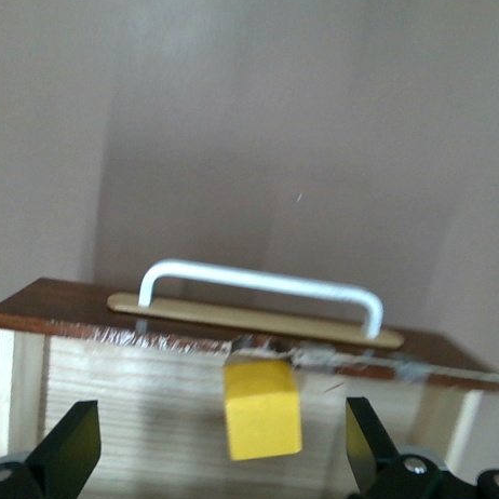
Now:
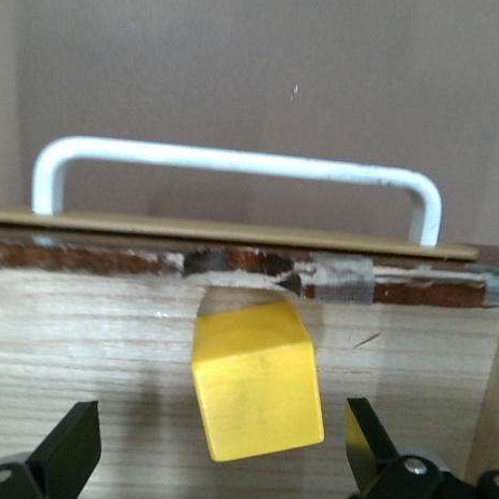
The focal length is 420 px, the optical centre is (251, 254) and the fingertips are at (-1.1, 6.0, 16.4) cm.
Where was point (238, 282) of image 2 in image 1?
[256, 352]
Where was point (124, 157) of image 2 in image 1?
[195, 276]
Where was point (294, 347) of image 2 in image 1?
[286, 394]
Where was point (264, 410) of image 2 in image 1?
[265, 431]
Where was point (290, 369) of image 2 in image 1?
[283, 407]
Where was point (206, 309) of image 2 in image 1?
[231, 361]
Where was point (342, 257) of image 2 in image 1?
[318, 346]
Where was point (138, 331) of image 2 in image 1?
[185, 372]
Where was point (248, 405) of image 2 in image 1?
[256, 427]
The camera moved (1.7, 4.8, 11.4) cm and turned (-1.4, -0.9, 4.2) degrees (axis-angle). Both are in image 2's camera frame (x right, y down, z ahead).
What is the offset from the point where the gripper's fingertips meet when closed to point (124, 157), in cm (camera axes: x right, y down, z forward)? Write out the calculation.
In image 1: (195, 276)
Lens distortion: small
Without the rotation = (195, 276) rotated by (1.4, 0.9, -4.2) degrees = (203, 269)
Disparity in y = 269 - 157 = 112 px
Pixels from centre = 269 - 254 = 15 px
Depth = (focal length · move down - pixels from centre · move ahead) / disparity = (420 · 4.8 - 15 · 11.4) / 112 = (2016 - 171) / 112 = 1845 / 112 = 16.5 cm
Right of the camera = (x - centre x) · depth / focal length = (124 - 251) · 16.5 / 420 = -5.0 cm
Down from the camera = (y - centre y) · depth / focal length = (157 - 254) · 16.5 / 420 = -3.8 cm
Offset = (right, down, depth) - fingertips = (-5.0, -3.8, 16.5) - (-1.1, 6.0, 16.4) = (-3.9, -9.8, 0.1) cm
Between the fingers? no
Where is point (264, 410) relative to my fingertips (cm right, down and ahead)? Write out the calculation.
In image 1: (265, 431)
Lens distortion: small
Without the rotation = (265, 431) rotated by (1.4, 0.9, -4.2) degrees = (284, 417)
Disparity in x = 284 - 264 = 20 px
Pixels from centre = 284 - 251 = 33 px
Depth = (focal length · move right - pixels from centre · move ahead) / disparity = (420 · 1.7 - 33 · 11.4) / 20 = (714 - 376.2) / 20 = 337.8 / 20 = 16.9 cm
Right of the camera = (x - centre x) · depth / focal length = (264 - 251) · 16.9 / 420 = 0.5 cm
Down from the camera = (y - centre y) · depth / focal length = (410 - 254) · 16.9 / 420 = 6.3 cm
Offset = (right, down, depth) - fingertips = (0.5, 6.3, 16.9) - (-1.1, 6.0, 16.4) = (1.6, 0.3, 0.5) cm
Between the fingers? yes
